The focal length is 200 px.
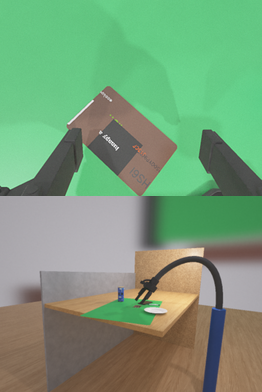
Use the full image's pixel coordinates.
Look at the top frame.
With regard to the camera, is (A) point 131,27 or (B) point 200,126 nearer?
(B) point 200,126

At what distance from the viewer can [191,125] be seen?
0.185 m

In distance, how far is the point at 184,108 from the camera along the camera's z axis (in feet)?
0.624

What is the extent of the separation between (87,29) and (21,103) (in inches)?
3.85

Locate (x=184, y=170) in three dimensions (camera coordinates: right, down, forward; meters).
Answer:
(0.046, 0.063, 0.171)

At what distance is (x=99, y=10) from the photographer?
0.705 feet

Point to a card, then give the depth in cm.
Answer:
(123, 139), 17.2 cm

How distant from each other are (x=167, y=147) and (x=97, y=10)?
6.35 inches

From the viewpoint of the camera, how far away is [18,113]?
0.167 m

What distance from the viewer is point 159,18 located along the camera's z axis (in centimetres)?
22.2

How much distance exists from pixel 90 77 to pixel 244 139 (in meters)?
0.158

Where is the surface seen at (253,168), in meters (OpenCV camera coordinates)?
(0.112, 0.065, 0.180)

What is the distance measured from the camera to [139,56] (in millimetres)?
202

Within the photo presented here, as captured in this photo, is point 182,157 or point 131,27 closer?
point 182,157

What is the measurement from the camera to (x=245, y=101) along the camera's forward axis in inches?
7.95

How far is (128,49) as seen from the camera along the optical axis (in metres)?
0.203

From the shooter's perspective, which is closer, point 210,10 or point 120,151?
point 120,151

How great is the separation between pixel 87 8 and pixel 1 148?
15.8cm
